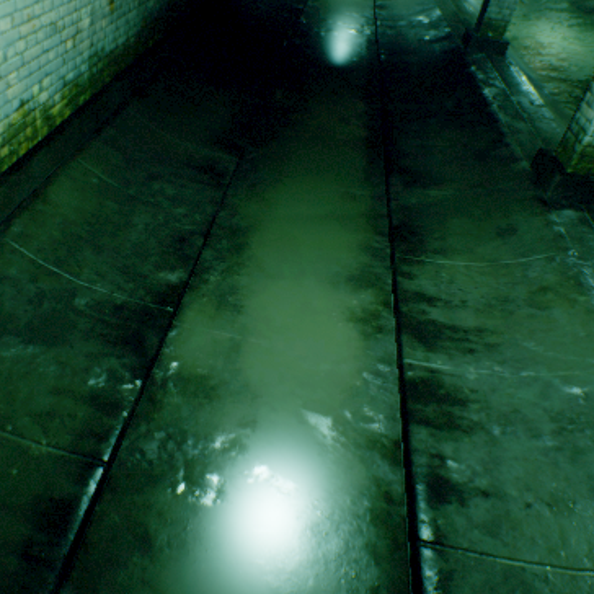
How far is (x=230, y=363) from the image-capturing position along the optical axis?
11.9 feet

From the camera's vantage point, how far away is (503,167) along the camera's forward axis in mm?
5837

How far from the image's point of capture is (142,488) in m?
2.83

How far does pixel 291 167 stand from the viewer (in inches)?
234

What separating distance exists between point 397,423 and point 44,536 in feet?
7.08

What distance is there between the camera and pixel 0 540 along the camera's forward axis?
235cm

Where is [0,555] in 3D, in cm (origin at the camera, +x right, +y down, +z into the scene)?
(-137, 118, 231)

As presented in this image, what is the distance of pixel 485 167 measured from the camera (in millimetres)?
5962

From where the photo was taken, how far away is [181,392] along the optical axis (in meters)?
3.35

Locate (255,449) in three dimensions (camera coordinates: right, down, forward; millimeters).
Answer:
(-267, 900, 3161)

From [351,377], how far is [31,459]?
2.09 meters

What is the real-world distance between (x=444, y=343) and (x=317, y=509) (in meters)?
1.60

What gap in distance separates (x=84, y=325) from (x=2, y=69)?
73.6 inches

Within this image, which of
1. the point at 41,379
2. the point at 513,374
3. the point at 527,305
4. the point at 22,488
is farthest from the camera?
the point at 527,305

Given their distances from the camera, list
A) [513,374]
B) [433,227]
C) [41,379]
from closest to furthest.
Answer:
[41,379], [513,374], [433,227]

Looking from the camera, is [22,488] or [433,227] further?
[433,227]

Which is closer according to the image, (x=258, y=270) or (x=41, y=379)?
(x=41, y=379)

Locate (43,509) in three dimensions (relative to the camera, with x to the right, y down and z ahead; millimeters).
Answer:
(-1261, 1048, 2502)

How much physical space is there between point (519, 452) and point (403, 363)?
0.85 meters

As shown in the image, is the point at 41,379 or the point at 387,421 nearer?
the point at 41,379

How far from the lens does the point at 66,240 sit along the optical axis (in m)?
3.79

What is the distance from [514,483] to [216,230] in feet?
9.86

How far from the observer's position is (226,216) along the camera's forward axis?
4958 mm
